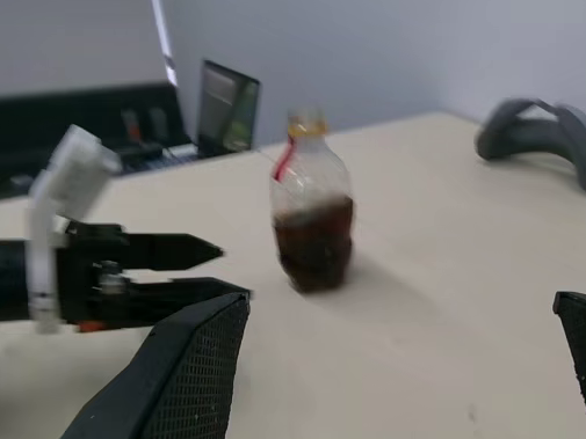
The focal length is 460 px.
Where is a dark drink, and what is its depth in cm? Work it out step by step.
Pixel: (313, 240)
Edge pixels: (307, 112), (317, 291)
Size in the image = sqrt((317 - 307)^2 + (291 - 112)^2) = 179 px
Actual size ≈ 15.9 cm
Distance = focal length * actual size / size in the image = 460 * 15.9 / 179 = 40.9 cm
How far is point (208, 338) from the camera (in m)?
0.079
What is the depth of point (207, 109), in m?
0.918
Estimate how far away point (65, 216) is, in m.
0.264
